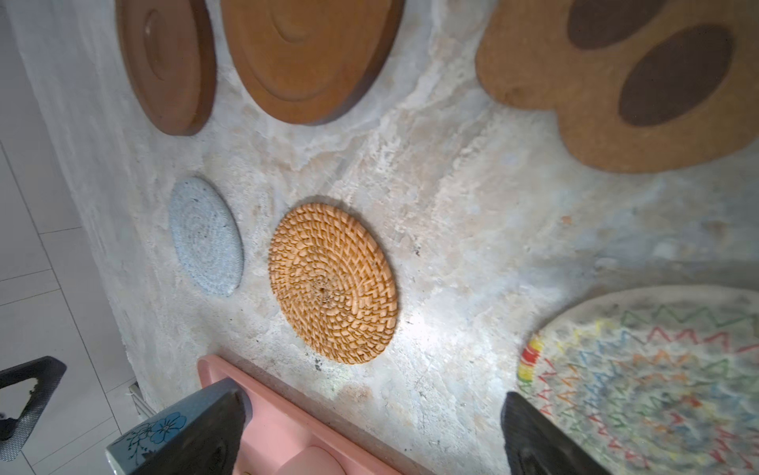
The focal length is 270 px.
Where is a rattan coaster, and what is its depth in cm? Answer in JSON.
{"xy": [333, 284], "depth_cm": 17.6}
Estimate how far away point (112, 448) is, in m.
0.222
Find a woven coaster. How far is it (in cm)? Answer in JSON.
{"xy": [639, 371], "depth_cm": 10.2}
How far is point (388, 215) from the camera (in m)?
0.145
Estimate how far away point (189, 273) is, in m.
0.277
